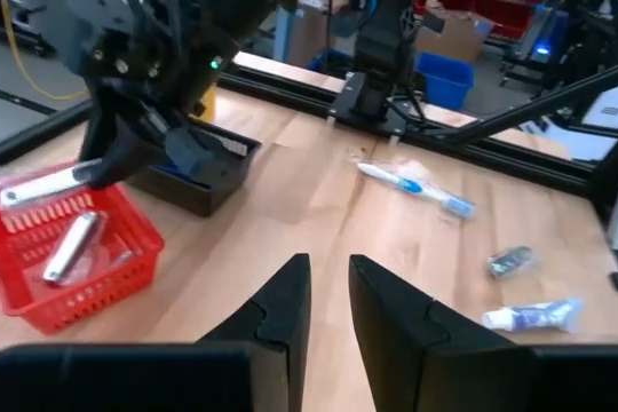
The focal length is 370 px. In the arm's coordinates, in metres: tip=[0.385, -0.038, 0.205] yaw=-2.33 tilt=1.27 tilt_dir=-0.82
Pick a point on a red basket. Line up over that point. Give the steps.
Red basket: at (17, 238)
Spot straight below the gripper: below the image
Error right in the image ≈ -0.242 m
Error up in the image ≈ 0.181 m
Image right, in the arm's axes = (cos(yaw), sin(yaw)) = (cos(-2.33), sin(-2.33)) = (-0.688, -0.725)
Image up, in the arm's axes = (-sin(yaw), cos(yaw)) = (0.725, -0.688)
Move = error right × image right + error up × image up = -0.242 × (-0.688, -0.725) + 0.181 × (0.725, -0.688) = (0.298, 0.051) m
Goal = tip + move = (0.385, -0.038) + (0.298, 0.051) = (0.683, 0.013) m
Length of the move = √(0.298² + 0.051²) = 0.302 m
Lined up before the move (within 0.02 m)? 0.302 ≥ 0.02, so no
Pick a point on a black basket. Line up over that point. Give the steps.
Black basket: at (198, 198)
Spot straight below the gripper: below the image
Error right in the image ≈ -0.086 m
Error up in the image ≈ 0.240 m
Image right, in the arm's axes = (cos(yaw), sin(yaw)) = (cos(-2.33), sin(-2.33)) = (-0.688, -0.725)
Image up, in the arm's axes = (-sin(yaw), cos(yaw)) = (0.725, -0.688)
Move = error right × image right + error up × image up = -0.086 × (-0.688, -0.725) + 0.240 × (0.725, -0.688) = (0.233, -0.103) m
Goal = tip + move = (0.385, -0.038) + (0.233, -0.103) = (0.618, -0.141) m
Length of the move = √(0.233² + (-0.103)²) = 0.255 m
Lined up before the move (within 0.02 m)? 0.255 ≥ 0.02, so no
